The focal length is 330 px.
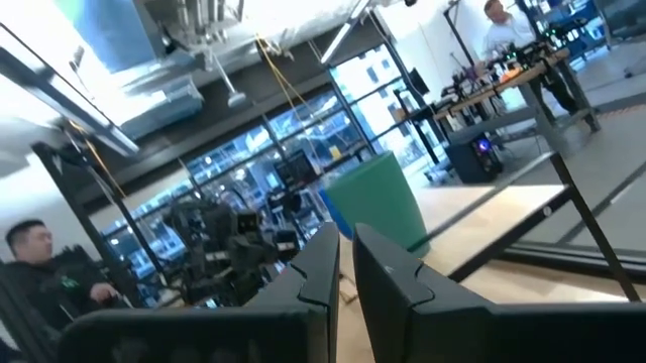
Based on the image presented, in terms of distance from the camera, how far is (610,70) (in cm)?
395.2

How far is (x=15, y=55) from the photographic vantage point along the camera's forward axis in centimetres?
174.2

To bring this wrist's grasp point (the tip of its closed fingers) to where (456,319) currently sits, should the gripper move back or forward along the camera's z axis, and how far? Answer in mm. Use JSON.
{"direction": "back", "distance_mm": 62}

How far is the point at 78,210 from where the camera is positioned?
80.34 inches

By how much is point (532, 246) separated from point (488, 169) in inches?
129.83

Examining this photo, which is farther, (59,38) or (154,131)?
(154,131)

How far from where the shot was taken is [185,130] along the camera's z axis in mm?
4114

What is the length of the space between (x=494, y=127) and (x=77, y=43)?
3.859 metres

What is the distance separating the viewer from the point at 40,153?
1827 millimetres

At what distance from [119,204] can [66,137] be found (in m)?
0.849

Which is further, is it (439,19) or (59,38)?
(439,19)

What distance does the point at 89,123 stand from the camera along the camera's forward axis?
2.799 meters

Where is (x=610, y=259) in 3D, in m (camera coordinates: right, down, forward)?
(0.260, 0.072, 0.292)

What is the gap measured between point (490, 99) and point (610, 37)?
1.728 metres

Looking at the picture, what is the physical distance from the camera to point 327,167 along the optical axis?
439.5 cm

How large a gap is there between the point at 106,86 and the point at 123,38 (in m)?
0.794

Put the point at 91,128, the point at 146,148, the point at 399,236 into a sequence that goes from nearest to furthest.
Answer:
the point at 399,236, the point at 91,128, the point at 146,148

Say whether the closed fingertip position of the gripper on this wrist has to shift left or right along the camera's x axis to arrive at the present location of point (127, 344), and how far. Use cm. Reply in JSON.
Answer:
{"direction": "left", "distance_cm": 3.1}

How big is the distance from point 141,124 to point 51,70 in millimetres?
1744

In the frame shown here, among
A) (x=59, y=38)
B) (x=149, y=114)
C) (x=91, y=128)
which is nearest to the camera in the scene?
(x=59, y=38)

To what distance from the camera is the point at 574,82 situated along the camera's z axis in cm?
325.5

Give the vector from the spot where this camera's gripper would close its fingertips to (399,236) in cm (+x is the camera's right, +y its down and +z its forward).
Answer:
(6.0, 3.3, 19.1)

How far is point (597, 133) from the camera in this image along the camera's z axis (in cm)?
312.9

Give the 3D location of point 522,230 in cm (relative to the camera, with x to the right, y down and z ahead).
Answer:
(16.8, 4.2, 27.3)

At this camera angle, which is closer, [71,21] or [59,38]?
[71,21]

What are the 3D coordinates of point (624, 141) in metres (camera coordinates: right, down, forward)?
(2.481, -0.316, 2.660)

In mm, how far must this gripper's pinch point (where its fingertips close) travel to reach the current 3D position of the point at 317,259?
35
